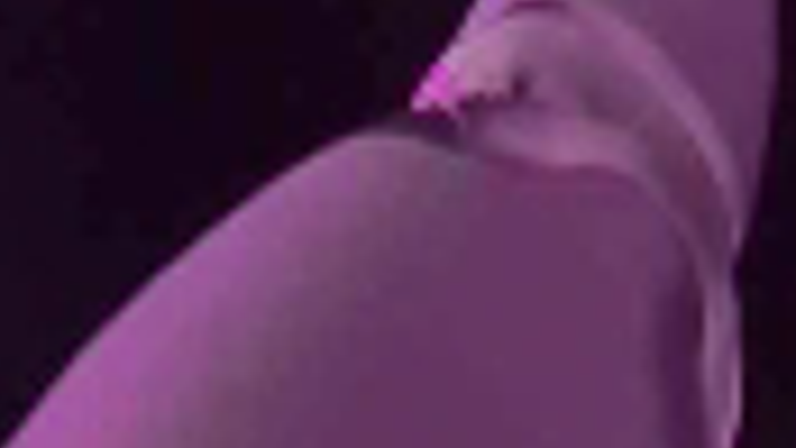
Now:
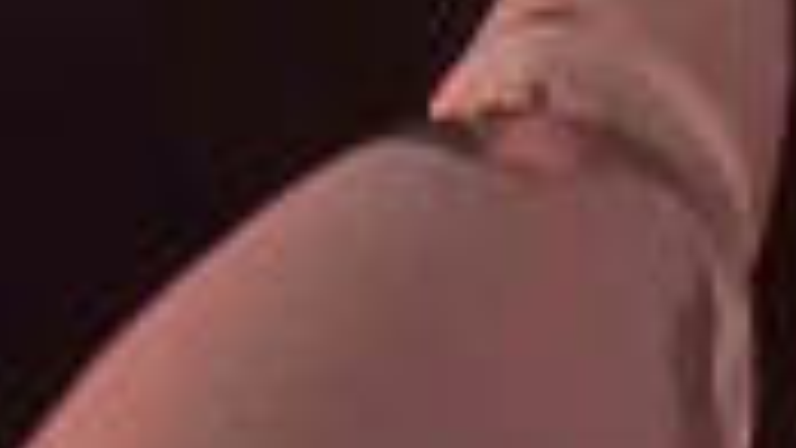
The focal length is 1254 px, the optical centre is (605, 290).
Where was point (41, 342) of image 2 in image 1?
[152, 176]
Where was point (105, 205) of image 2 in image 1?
[218, 45]
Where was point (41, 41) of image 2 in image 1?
out of view
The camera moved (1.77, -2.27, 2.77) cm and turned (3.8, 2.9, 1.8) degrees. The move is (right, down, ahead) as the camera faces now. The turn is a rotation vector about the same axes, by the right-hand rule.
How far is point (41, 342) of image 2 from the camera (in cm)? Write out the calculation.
In image 1: (152, 176)
Lens distortion: too large to triangulate
Estimated depth ≈ 67.9 cm
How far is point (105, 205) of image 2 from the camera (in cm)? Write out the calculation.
In image 1: (218, 45)
Lens distortion: too large to triangulate
Estimated depth ≈ 68.4 cm
